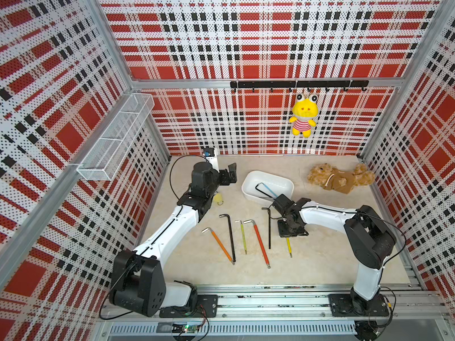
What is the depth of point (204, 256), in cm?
87.5
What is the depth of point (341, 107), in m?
1.043
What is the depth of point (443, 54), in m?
0.749
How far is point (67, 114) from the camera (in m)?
0.626
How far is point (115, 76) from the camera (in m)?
0.845
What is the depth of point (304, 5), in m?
0.718
